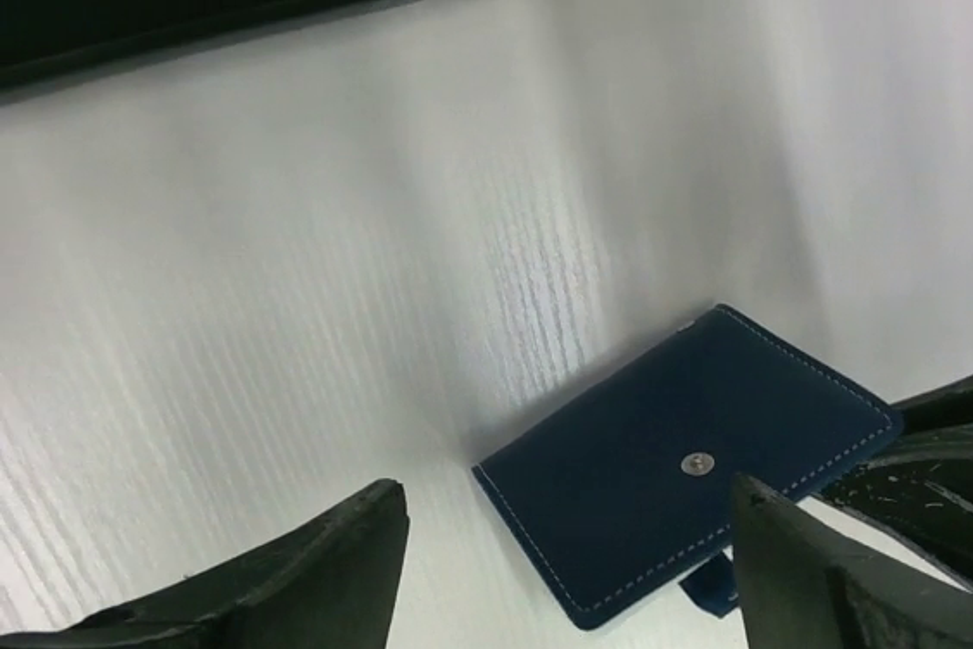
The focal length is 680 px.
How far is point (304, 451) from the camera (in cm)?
20.2
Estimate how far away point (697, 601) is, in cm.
24.6
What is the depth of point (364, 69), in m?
0.19
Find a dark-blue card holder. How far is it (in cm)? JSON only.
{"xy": [611, 492], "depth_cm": 18.8}
